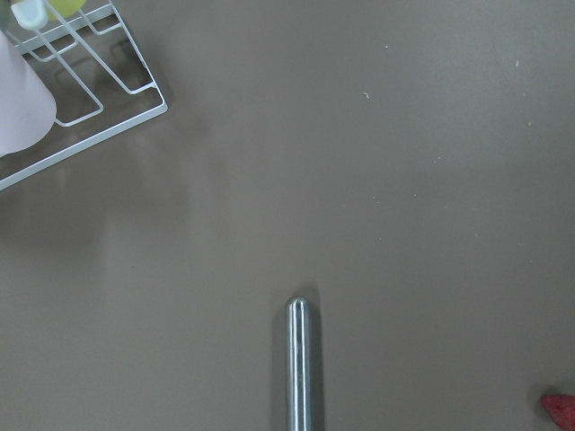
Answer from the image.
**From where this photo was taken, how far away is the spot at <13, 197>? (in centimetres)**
40.8

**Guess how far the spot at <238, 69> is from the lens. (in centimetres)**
44.6

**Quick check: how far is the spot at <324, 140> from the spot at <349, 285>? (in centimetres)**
15.0

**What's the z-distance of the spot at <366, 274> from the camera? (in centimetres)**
40.8

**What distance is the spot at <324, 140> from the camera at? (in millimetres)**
434

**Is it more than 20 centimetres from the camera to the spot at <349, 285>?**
Yes.

